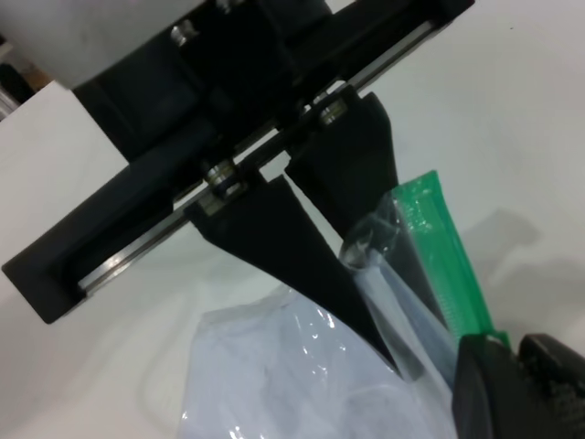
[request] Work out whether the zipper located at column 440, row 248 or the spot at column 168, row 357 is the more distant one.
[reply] Ranking the zipper located at column 440, row 248 and the spot at column 168, row 357 by depth, the farther comes out as the spot at column 168, row 357.
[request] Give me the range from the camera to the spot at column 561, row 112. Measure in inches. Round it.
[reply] The spot at column 561, row 112 has a depth from the camera of 11 in.
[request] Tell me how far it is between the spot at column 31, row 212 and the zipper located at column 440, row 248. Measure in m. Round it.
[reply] The actual distance between the spot at column 31, row 212 and the zipper located at column 440, row 248 is close to 0.41 m.
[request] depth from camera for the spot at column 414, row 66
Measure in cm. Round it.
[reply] From the lens, the spot at column 414, row 66 is about 36 cm away.
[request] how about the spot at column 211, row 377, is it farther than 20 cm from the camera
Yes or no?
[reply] Yes
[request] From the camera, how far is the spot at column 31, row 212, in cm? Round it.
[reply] In camera coordinates, the spot at column 31, row 212 has a depth of 45 cm.
